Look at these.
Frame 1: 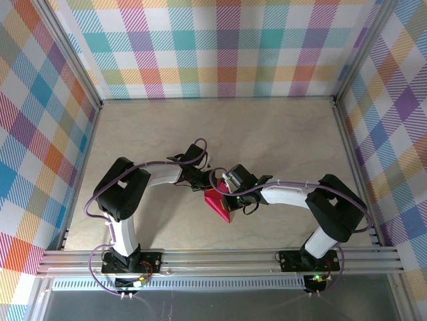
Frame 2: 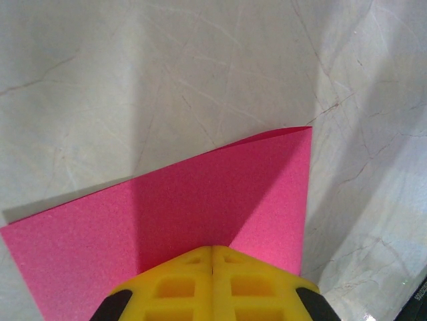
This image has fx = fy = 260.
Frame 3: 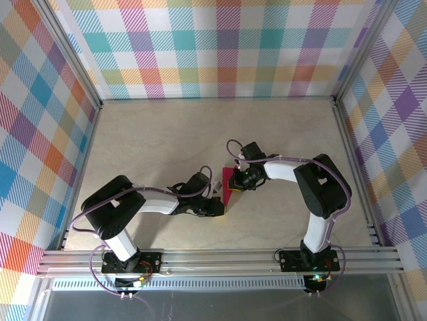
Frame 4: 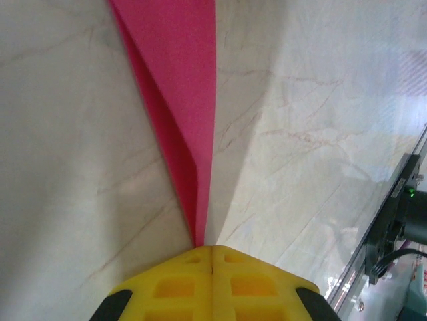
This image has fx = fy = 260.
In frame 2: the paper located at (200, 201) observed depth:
8.3 centimeters
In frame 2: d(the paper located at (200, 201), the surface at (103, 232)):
3.0 centimeters
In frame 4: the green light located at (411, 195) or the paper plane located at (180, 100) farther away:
the green light
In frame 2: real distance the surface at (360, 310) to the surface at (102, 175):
25.1 centimeters
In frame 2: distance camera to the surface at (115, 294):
6.1 centimeters
